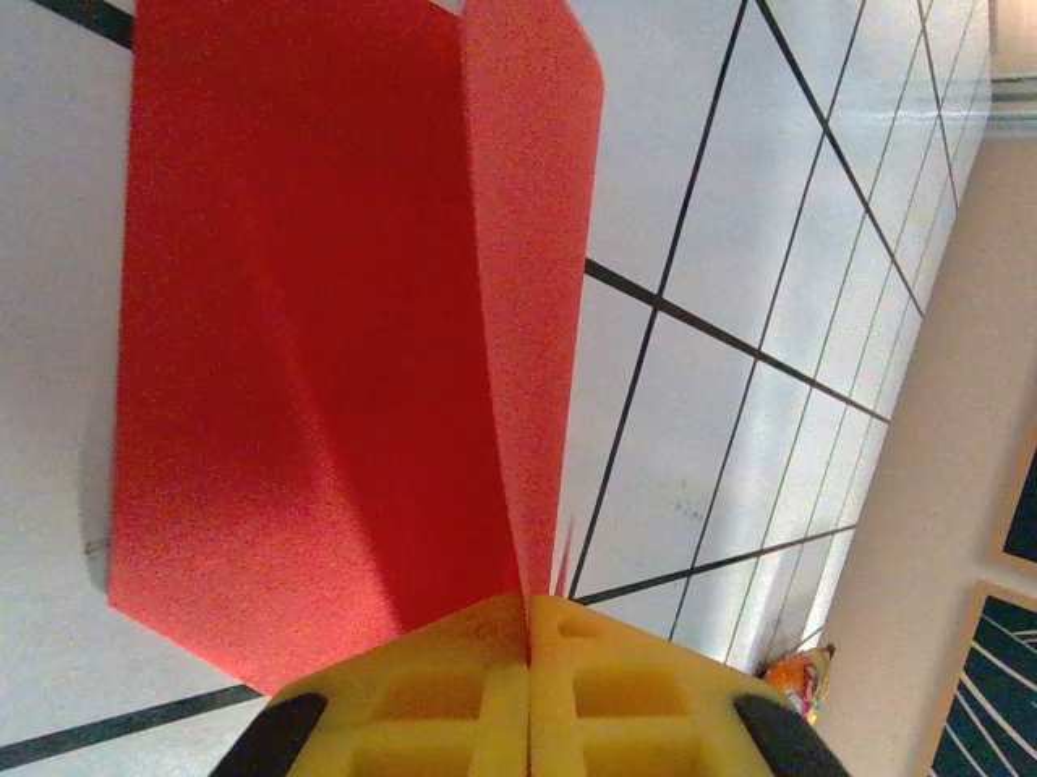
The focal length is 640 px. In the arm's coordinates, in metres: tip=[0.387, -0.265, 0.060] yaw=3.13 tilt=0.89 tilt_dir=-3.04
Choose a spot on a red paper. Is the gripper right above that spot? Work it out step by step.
Red paper: pixel (358, 209)
Going straight down, the gripper lands at: (344, 522)
Error right in the picture ≈ 0.009 m
Error up in the picture ≈ 0.055 m
Picture right, in the arm's axes = (cos(yaw), sin(yaw)) = (cos(3.13), sin(3.13)) = (-1.000, 0.012)
Picture up, in the arm's axes = (-sin(yaw), cos(yaw)) = (-0.012, -1.000)
Move = error right · picture right + error up · picture up = 0.009 · (-1.000, 0.012) + 0.055 · (-0.012, -1.000) = (-0.010, -0.055) m
Target = tip + move = (0.387, -0.265) + (-0.010, -0.055) = (0.377, -0.320) m
Distance to move = √((-0.010)² + (-0.055)²) = 0.056 m
Lined up (within 0.02 m)? 0.056 ≥ 0.02, so no
